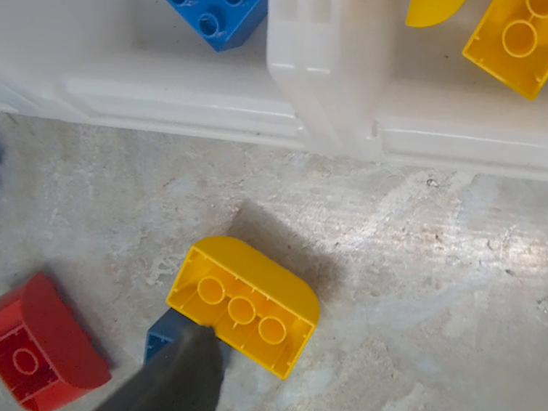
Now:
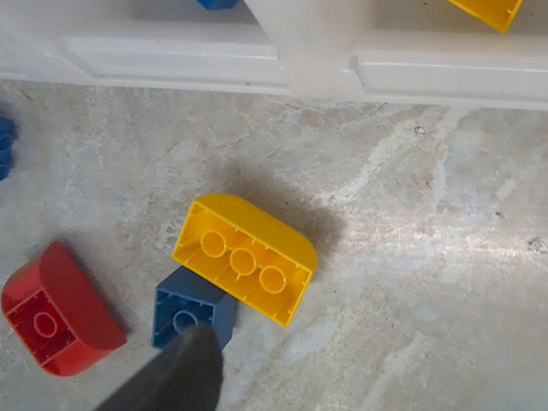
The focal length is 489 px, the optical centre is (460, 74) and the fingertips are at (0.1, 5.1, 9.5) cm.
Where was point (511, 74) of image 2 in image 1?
[540, 150]
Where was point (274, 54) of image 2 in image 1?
[290, 112]
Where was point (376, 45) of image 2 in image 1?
[398, 109]
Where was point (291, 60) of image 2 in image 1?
[309, 122]
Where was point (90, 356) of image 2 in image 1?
[71, 394]
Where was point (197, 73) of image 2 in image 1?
[204, 121]
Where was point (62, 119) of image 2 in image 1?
[50, 146]
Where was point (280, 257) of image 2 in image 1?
[280, 308]
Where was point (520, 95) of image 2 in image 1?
[546, 167]
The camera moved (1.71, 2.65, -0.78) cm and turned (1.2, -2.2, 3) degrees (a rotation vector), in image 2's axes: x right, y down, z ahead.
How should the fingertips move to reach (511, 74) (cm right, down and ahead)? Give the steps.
Same point in image 1: (540, 150)
Lens distortion: small
Corrected for the turn = (540, 150) rotated by (-1.2, 2.2, -3) degrees = (564, 156)
Parallax in y = 156 - 74 = 82 px
Pixels from centre = 156 - 74 = 82 px
Depth = (focal length × move down - pixels from centre × move ahead) / parallax = (489 × 2.65 - 82 × (-0.78)) / 82 = (1295.85 - (-63.96)) / 82 = 1359.81 / 82 = 16.6 cm
Right of the camera = (x - centre x) × depth / focal length = (511 - 460) × 16.6 / 489 = 1.7 cm
Down from the camera = (y - centre y) × depth / focal length = (74 - 74) × 16.6 / 489 = 0.0 cm
Offset = (right, down, depth) - fingertips = (1.7, 0.0, 16.6) - (0.1, 5.1, 9.5) = (1.6, -5.1, 7.1) cm
Between the fingers? no
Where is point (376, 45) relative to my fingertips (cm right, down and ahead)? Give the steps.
Same point in image 1: (398, 109)
Lens distortion: small
Corrected for the turn = (398, 109) rotated by (-1.2, 2.2, -3) degrees = (419, 122)
Parallax in y = 122 - 45 = 77 px
Pixels from centre = 122 - 74 = 48 px
Depth = (focal length × move down - pixels from centre × move ahead) / parallax = (489 × 2.65 - 48 × (-0.78)) / 77 = (1295.85 - (-37.44)) / 77 = 1333.29 / 77 = 17.3 cm
Right of the camera = (x - centre x) × depth / focal length = (376 - 460) × 17.3 / 489 = -3.0 cm
Down from the camera = (y - centre y) × depth / focal length = (45 - 74) × 17.3 / 489 = -1.0 cm
Offset = (right, down, depth) - fingertips = (-3.0, -1.0, 17.3) - (0.1, 5.1, 9.5) = (-3.1, -6.1, 7.8) cm
Between the fingers? no
